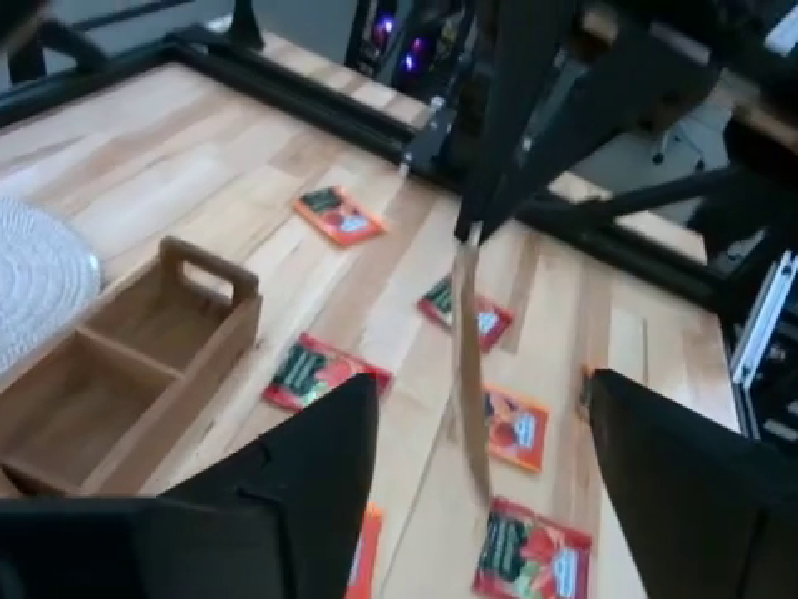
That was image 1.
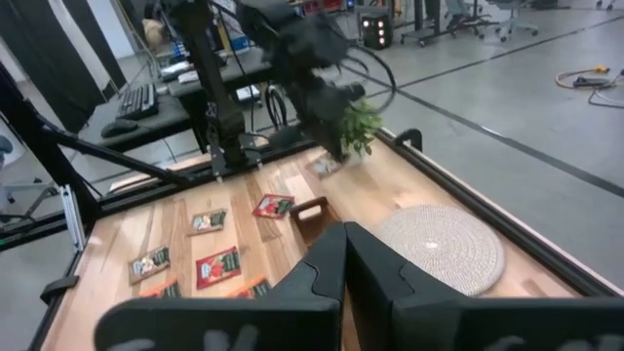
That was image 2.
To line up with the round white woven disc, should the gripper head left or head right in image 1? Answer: Left.
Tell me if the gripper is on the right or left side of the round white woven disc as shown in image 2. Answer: Left.
